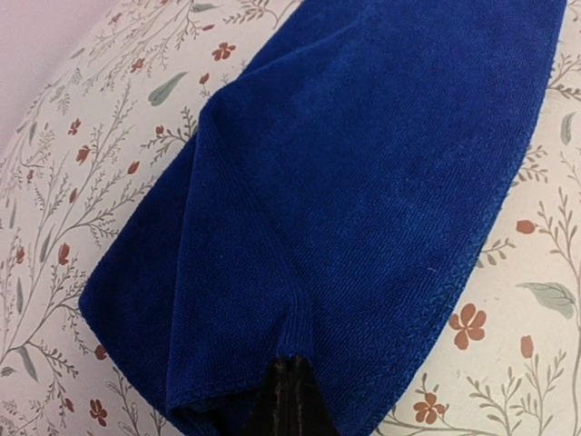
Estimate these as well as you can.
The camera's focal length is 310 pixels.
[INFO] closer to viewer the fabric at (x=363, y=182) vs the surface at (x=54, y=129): the fabric at (x=363, y=182)
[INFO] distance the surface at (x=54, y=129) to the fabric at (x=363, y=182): 27 centimeters
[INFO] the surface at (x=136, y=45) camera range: 22 centimeters
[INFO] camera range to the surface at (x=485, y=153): 11 centimeters
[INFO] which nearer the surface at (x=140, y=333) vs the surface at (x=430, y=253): the surface at (x=430, y=253)
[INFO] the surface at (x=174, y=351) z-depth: 12 centimeters
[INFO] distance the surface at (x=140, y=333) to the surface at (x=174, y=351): 3 centimeters
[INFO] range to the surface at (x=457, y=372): 10 centimeters
